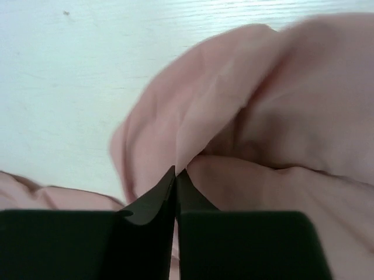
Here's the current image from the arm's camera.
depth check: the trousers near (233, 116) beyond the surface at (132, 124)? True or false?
false
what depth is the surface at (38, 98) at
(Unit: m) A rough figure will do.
That's 0.26 m.
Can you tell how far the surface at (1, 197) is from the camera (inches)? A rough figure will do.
About 15 in.
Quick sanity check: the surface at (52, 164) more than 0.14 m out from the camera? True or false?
true
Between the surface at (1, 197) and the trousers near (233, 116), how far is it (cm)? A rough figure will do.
Straight line: 43 cm.
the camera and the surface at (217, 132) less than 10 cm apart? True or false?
false
